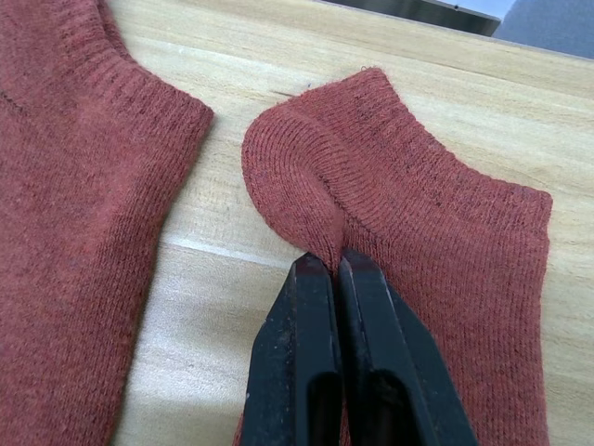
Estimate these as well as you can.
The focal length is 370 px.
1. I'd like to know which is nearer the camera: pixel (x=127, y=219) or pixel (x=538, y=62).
pixel (x=127, y=219)
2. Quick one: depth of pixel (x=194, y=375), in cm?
9.9 cm
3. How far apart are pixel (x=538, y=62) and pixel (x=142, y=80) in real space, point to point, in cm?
14.3 cm
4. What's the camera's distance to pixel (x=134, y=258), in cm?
9.7 cm
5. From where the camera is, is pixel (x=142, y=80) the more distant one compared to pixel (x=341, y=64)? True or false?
false
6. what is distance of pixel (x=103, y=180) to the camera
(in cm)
10.1 cm
